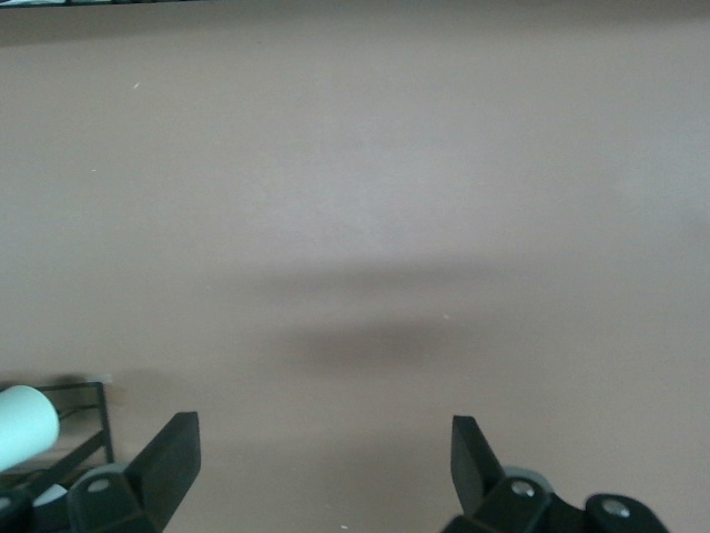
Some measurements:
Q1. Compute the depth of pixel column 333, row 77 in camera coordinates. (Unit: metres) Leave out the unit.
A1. 0.489

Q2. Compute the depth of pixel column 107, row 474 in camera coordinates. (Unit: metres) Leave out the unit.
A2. 0.111

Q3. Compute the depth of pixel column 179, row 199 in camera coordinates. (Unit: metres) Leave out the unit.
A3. 0.503

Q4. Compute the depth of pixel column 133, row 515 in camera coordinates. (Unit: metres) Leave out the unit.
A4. 0.092

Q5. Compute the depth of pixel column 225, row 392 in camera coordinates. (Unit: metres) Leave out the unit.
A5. 0.524

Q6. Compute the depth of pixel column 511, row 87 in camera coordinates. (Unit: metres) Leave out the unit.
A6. 0.489

